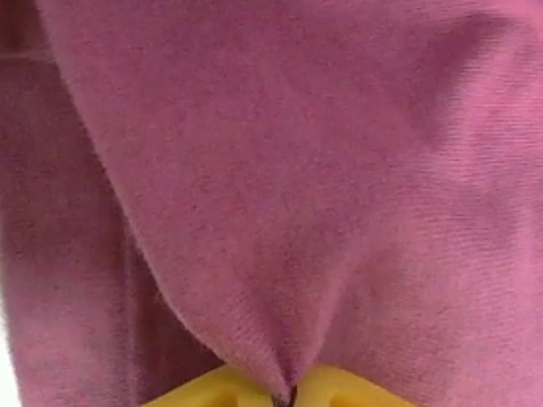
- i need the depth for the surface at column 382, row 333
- Around 10.9 cm
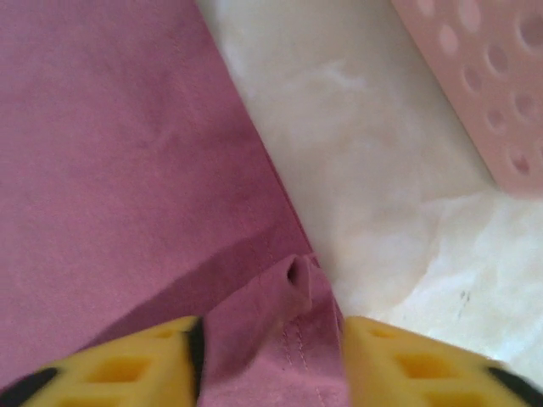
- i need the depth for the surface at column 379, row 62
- Around 12.9 cm
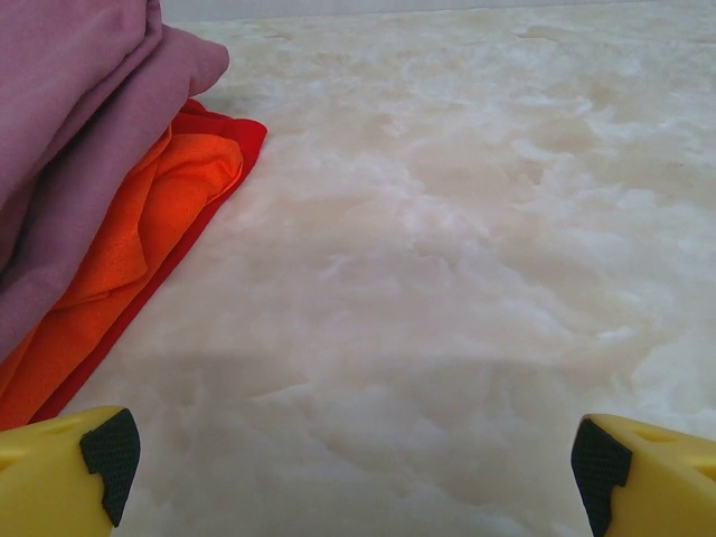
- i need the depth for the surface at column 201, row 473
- Around 14.7 cm
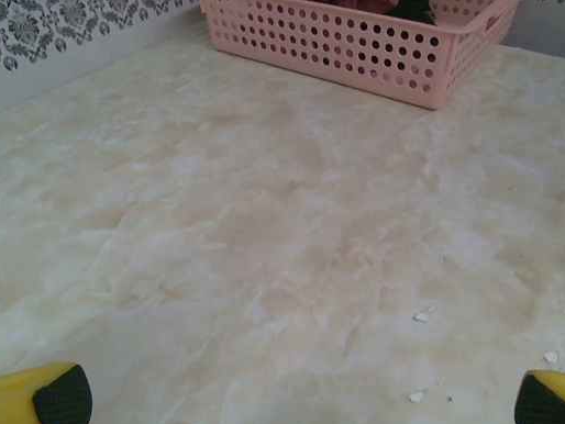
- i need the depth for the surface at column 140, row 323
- Around 26.7 cm
